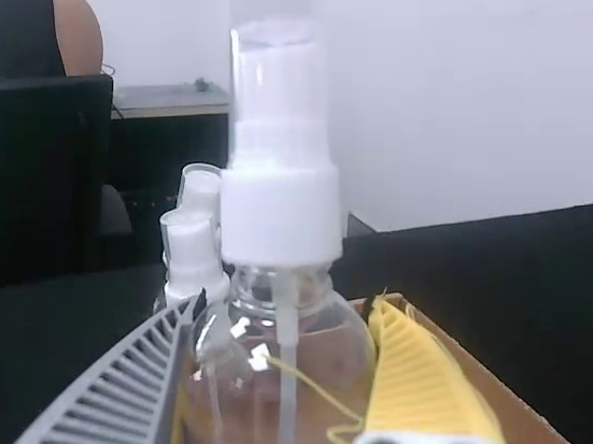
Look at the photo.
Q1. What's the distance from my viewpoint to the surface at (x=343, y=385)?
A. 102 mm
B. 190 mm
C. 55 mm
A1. A

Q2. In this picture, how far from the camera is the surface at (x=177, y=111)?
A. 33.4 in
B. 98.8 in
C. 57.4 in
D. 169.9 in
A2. C

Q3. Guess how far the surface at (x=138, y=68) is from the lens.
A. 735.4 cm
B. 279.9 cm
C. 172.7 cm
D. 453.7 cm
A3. C

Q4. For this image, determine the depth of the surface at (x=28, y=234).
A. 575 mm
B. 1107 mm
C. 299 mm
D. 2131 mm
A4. A

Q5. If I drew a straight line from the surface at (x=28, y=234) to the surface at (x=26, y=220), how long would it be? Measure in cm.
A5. 2.1 cm

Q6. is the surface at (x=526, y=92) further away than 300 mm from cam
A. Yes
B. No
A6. A

